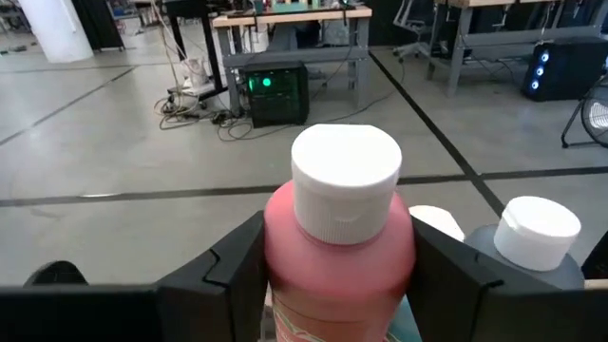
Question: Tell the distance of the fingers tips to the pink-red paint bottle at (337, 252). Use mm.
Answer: 27 millimeters

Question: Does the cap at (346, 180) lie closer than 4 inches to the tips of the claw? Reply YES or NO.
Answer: YES

